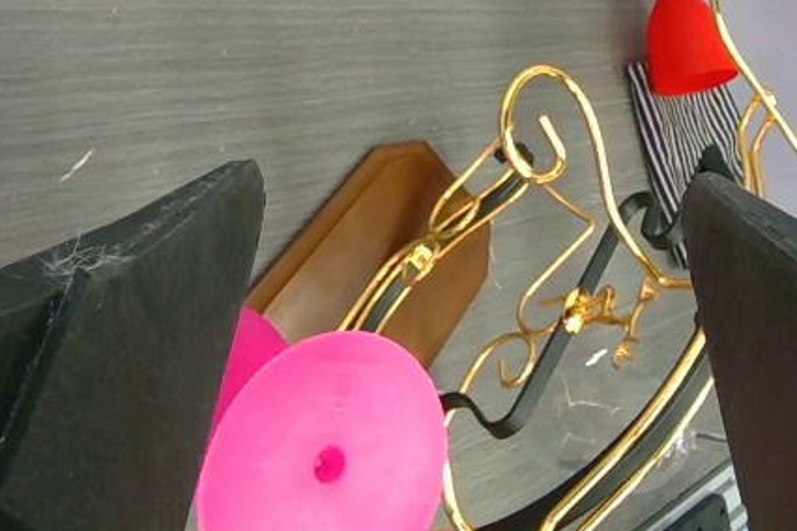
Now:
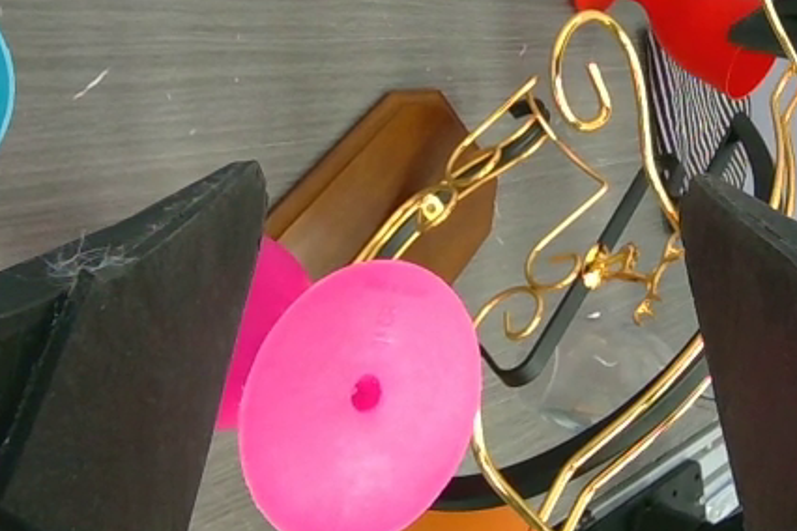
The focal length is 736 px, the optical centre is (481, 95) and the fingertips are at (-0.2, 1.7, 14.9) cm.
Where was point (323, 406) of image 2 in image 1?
[285, 481]
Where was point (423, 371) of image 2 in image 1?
[385, 438]
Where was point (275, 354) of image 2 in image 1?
[234, 433]
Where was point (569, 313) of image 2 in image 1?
[553, 359]
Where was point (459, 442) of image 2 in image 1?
[426, 506]
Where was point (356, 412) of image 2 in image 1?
[319, 484]
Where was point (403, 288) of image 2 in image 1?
[358, 358]
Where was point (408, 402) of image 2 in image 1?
[372, 470]
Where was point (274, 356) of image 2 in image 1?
[232, 435]
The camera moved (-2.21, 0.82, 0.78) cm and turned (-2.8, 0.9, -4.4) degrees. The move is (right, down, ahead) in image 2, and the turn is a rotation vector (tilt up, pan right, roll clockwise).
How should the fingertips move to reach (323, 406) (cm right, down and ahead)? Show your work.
Match in image 1: (285, 481)
Lens distortion: small
Without the rotation = (285, 481) rotated by (2.8, -0.9, 4.4) degrees = (250, 422)
Shift in x = 250 − 323 = -73 px
Pixels from centre = 250 − 481 = -231 px
Depth = (focal length × move right − pixels from centre × move ahead) / shift = (736 × (-2.21) − (-231) × 0.78) / (-73) = (-1626.56 − (-180.18)) / (-73) = -1446.38 / (-73) = 19.8 cm
Right of the camera = (x − centre x) × depth / focal length = (323 − 481) × 19.8 / 736 = -4.3 cm
Down from the camera = (y − centre y) × depth / focal length = (406 − 95) × 19.8 / 736 = 8.4 cm
Offset = (right, down, depth) − fingertips = (-4.3, 8.4, 19.8) − (-0.2, 1.7, 14.9) = (-4.1, 6.7, 4.9) cm
Would closing now pinch that exact spot? no
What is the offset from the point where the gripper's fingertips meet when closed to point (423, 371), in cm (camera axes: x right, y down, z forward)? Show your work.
Match in image 1: (385, 438)
Lens distortion: small
Without the rotation = (385, 438) rotated by (2.8, -0.9, 4.4) degrees = (351, 387)
Shift in x = 351 − 423 = -72 px
Pixels from centre = 351 − 481 = -130 px
Depth = (focal length × move right − pixels from centre × move ahead) / shift = (736 × (-2.21) − (-130) × 0.78) / (-72) = (-1626.56 − (-101.4)) / (-72) = -1525.16 / (-72) = 21.2 cm
Right of the camera = (x − centre x) × depth / focal length = (423 − 481) × 21.2 / 736 = -1.7 cm
Down from the camera = (y − centre y) × depth / focal length = (371 − 95) × 21.2 / 736 = 8.0 cm
Offset = (right, down, depth) − fingertips = (-1.7, 8.0, 21.2) − (-0.2, 1.7, 14.9) = (-1.5, 6.3, 6.3) cm
Would closing now pinch that exact spot? no
